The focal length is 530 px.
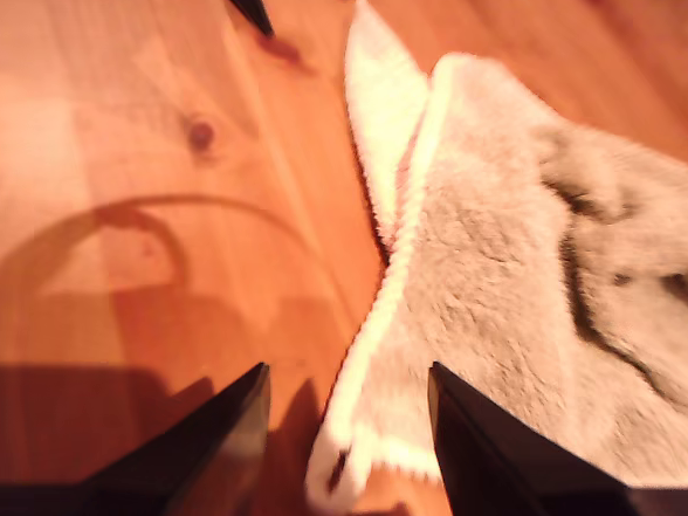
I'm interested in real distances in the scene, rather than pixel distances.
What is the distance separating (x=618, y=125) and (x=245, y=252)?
295mm

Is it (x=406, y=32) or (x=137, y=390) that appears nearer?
(x=137, y=390)

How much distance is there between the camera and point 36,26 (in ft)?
0.863

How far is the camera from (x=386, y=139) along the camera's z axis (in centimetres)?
28.6

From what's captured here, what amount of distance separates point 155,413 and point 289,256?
0.089 meters

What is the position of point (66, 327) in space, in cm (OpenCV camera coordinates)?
(-10.4, 2.6, 20.0)

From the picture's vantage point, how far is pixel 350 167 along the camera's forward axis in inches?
11.25

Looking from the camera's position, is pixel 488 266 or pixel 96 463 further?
pixel 488 266

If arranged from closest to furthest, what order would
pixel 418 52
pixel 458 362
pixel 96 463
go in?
pixel 96 463
pixel 458 362
pixel 418 52

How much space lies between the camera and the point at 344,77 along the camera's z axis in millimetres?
318

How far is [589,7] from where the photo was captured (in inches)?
18.00

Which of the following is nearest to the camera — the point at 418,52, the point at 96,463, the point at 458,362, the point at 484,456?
the point at 484,456

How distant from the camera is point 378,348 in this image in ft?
0.755

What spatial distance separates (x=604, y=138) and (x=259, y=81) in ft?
0.613

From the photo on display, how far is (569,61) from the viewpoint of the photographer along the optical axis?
0.406 m

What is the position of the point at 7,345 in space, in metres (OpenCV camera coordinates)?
(-0.120, 0.032, 0.191)

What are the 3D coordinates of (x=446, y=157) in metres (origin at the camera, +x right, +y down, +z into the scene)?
(0.052, -0.051, 0.269)

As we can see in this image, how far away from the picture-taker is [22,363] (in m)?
0.190

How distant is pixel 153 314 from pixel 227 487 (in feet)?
0.427

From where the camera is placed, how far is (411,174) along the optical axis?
0.265 meters

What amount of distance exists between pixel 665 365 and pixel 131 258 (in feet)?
0.775

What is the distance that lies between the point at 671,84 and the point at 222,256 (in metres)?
0.403

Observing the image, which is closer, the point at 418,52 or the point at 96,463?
the point at 96,463
